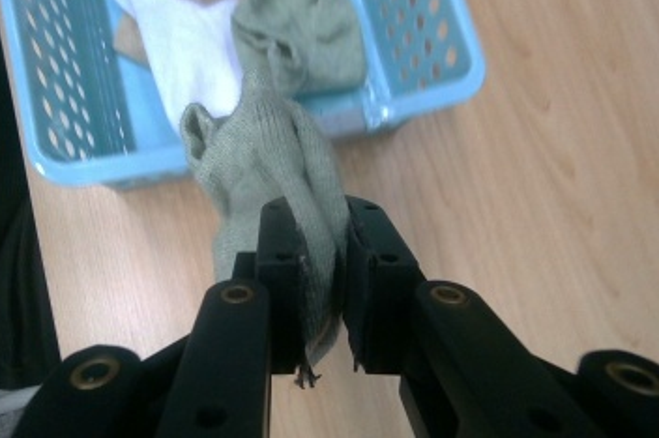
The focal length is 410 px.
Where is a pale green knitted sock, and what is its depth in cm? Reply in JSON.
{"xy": [296, 32], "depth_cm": 23.7}
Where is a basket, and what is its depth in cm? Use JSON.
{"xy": [102, 139], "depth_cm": 24.6}
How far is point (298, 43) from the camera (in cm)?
23.5
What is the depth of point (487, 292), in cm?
26.5
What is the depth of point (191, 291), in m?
0.247
